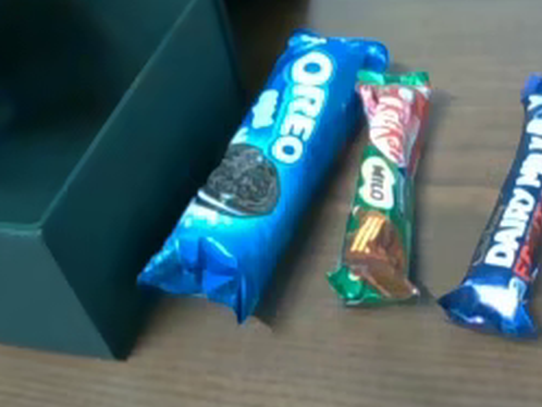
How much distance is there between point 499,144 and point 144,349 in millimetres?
193

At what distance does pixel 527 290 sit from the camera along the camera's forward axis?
0.857 ft

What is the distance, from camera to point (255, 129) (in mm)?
315

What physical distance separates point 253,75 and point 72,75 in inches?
4.31

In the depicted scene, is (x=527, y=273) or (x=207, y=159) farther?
(x=207, y=159)

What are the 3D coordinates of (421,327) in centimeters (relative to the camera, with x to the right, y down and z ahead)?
(5.9, 4.8, 27.7)

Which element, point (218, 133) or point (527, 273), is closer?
point (527, 273)

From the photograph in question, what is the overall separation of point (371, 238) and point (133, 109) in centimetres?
11.1

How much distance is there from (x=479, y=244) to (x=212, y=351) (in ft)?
0.376

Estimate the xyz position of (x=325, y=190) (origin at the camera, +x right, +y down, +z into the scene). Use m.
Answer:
(0.026, -0.006, 0.344)

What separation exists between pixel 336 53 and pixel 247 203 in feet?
0.336

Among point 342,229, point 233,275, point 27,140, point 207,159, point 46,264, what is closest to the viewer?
point 46,264

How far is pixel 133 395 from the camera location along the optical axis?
280 mm

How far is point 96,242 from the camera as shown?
27.2cm

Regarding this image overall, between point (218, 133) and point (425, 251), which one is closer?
point (425, 251)

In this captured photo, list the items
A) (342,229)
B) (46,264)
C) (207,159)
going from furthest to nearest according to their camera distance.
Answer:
(207,159) → (342,229) → (46,264)

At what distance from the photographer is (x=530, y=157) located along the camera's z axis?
0.292m

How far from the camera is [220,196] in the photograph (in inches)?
11.23

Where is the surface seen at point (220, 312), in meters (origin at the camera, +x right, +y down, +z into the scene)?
(-0.021, 0.046, 0.303)

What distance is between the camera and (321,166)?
320mm

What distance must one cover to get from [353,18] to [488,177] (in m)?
0.175

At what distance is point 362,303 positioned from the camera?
0.290m

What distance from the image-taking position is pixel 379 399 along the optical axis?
0.844 feet
